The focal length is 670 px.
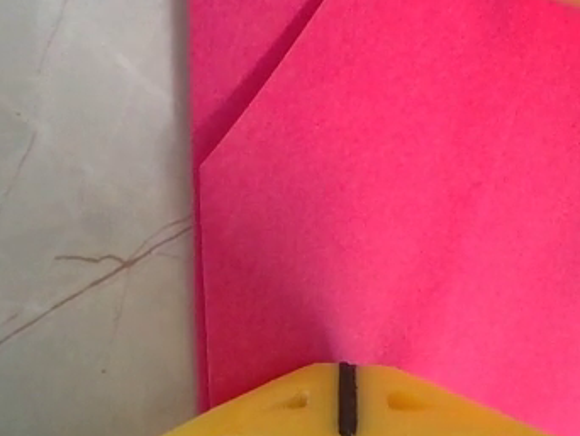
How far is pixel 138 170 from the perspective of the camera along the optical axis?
78 millimetres

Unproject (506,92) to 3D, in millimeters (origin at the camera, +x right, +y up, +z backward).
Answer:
(35, 20, -103)

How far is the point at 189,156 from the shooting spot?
0.08 m

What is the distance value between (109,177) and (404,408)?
43 mm

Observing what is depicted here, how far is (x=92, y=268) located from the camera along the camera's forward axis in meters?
0.08

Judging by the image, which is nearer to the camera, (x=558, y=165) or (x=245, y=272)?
(x=245, y=272)

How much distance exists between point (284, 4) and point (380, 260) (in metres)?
0.04

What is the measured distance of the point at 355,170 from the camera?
0.298 feet

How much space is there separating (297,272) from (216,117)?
0.02 meters

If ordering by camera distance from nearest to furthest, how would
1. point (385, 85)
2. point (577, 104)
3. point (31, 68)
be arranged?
1. point (31, 68)
2. point (385, 85)
3. point (577, 104)

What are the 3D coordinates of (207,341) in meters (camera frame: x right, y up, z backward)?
(-0.010, -0.015, -0.086)

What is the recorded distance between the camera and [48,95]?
2.81 inches

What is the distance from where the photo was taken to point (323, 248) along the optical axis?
0.297ft

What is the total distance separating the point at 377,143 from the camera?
0.09 meters

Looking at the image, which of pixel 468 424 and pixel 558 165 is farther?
pixel 558 165

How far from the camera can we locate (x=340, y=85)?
8.7cm

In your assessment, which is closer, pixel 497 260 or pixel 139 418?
pixel 139 418

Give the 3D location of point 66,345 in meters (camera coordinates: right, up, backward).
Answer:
(-0.025, -0.014, -0.078)

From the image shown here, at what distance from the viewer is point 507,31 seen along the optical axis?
10.1cm

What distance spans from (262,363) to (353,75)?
0.04 meters

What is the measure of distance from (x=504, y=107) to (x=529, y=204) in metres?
0.02

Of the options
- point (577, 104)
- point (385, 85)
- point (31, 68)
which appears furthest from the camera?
point (577, 104)

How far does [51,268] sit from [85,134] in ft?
0.05
